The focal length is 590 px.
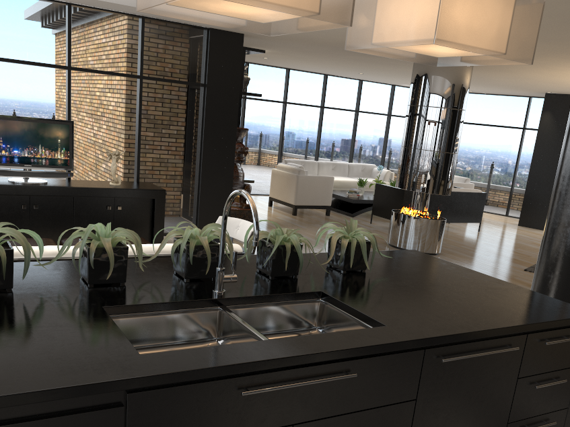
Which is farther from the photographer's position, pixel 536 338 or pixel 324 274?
pixel 324 274

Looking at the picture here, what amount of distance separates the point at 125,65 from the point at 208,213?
85.7 inches

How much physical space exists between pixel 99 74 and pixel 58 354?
6.46 metres

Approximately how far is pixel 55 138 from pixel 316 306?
5.36 m

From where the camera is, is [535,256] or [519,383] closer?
[519,383]

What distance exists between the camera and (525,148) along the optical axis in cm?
1386

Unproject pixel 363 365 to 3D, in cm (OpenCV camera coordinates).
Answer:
(25, 49, 186)

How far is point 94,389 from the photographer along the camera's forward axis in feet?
4.68

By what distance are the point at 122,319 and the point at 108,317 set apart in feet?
0.45

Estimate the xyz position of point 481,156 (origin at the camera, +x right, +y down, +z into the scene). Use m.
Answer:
(4.73, -1.36, 14.50)

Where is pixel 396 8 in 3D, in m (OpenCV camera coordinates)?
(0.42, -0.77, 2.36)

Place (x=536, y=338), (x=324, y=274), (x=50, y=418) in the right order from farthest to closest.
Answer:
(x=324, y=274)
(x=536, y=338)
(x=50, y=418)

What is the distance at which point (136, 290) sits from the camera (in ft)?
7.20

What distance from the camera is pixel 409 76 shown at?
11933mm

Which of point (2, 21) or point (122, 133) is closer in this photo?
point (2, 21)

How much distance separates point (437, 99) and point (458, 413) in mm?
6827

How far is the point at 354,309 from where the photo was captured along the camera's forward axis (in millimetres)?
2228

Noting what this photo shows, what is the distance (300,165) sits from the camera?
41.9 feet

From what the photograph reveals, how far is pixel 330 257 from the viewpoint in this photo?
2.68m

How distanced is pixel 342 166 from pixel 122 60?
726cm

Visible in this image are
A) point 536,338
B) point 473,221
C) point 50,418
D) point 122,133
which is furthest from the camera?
point 473,221

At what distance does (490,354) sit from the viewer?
2.14 metres

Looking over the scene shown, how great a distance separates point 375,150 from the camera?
1483 cm
